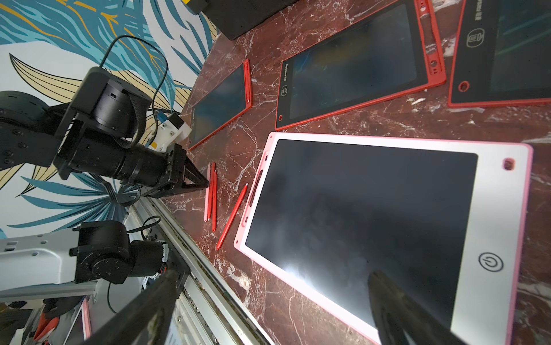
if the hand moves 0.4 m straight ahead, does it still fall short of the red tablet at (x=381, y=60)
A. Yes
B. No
B
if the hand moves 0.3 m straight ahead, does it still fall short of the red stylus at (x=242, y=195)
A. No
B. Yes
A
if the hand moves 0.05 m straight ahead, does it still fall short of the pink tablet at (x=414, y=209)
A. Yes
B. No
A
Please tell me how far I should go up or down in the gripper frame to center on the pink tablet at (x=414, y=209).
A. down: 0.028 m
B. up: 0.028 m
A
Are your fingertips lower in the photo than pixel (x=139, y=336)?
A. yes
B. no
B
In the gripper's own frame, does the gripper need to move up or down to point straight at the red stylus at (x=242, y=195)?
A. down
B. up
A
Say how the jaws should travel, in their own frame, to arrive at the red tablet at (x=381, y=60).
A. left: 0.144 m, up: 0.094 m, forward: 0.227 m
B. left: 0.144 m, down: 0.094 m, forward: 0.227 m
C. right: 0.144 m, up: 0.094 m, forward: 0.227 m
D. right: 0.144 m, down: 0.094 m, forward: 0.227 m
C
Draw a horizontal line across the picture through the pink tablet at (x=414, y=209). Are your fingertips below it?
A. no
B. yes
B
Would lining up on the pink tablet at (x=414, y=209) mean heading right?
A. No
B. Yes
B
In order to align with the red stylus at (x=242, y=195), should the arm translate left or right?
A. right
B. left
B
